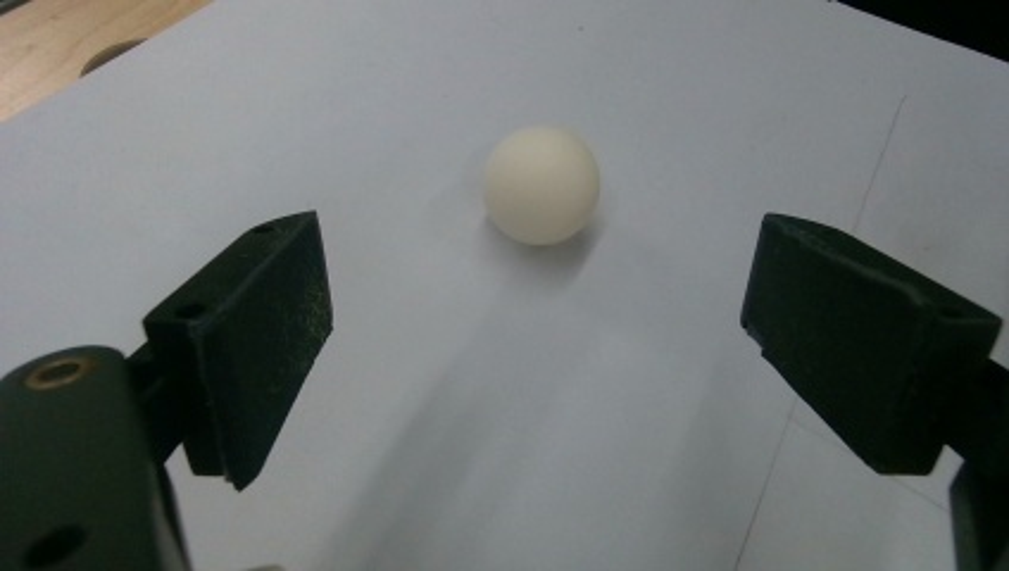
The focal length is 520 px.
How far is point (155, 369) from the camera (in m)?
0.067
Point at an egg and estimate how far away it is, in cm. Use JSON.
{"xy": [541, 184], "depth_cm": 15.8}
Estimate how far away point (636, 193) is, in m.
0.205
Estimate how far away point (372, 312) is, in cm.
16.9
